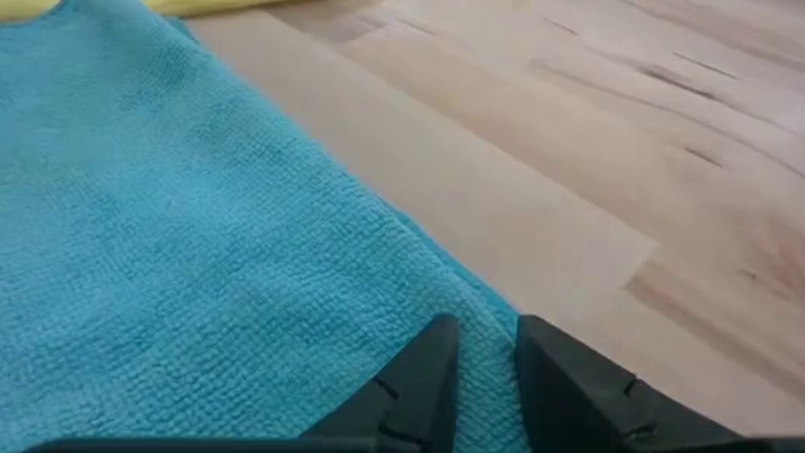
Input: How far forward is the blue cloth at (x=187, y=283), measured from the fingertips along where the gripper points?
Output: roughly 1.7 cm
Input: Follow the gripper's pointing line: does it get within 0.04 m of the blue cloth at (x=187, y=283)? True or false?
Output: false
